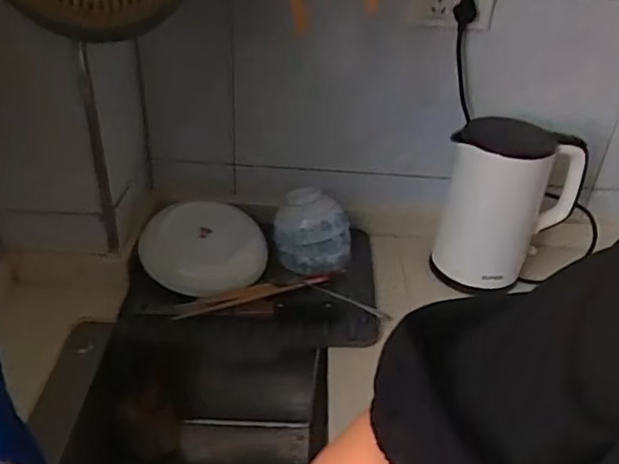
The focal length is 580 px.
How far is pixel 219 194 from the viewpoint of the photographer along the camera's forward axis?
40.47 inches

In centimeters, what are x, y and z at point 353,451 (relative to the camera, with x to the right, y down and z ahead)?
(2.4, 12.3, 32.5)

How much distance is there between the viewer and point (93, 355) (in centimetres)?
78.4

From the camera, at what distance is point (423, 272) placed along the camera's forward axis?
3.323ft

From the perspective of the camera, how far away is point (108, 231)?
0.850 meters

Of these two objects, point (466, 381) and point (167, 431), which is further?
point (167, 431)

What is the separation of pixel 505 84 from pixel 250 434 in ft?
2.164

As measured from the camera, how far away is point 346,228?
0.917 m

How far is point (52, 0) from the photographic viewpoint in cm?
50.8

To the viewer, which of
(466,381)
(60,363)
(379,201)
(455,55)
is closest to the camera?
(466,381)

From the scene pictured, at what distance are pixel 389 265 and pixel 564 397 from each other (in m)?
0.739

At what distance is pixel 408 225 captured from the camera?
100.0cm

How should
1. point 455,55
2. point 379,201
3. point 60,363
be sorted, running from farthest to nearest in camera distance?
point 379,201 → point 455,55 → point 60,363

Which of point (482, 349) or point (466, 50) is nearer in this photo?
point (482, 349)

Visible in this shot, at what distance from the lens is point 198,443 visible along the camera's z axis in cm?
89.3

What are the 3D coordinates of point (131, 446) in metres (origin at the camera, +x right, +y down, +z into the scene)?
(-0.251, 0.303, 0.828)

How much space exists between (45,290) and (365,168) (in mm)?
527

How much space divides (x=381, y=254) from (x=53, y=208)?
1.712 feet

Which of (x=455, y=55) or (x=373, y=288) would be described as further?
(x=373, y=288)

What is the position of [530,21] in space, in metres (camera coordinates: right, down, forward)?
(0.318, -0.302, 0.837)

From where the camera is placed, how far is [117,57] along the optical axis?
764 mm

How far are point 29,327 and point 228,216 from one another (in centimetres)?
33.2

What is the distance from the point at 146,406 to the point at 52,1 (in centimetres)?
54.4
